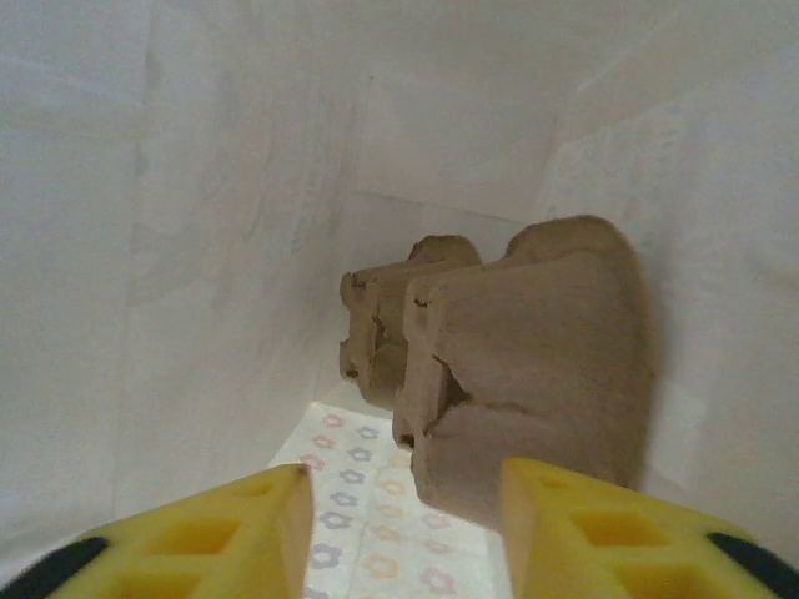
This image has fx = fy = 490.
**Question:** What is the brown pulp cup carrier at (537, 362)'s position relative to the fingertips, in the tool frame?
**Answer:** 33 mm to the right, 6 mm up and 34 mm forward

